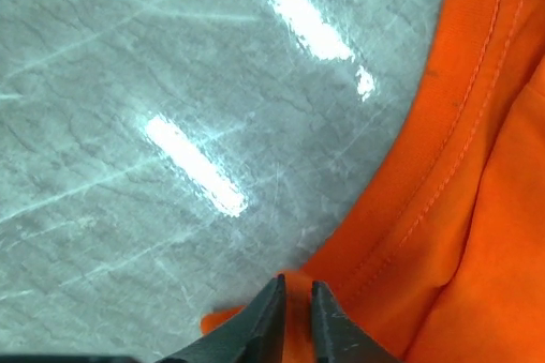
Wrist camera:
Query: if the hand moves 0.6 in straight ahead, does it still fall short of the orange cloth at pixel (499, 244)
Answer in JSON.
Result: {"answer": true}
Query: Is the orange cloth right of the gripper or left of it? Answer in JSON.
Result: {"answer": "right"}
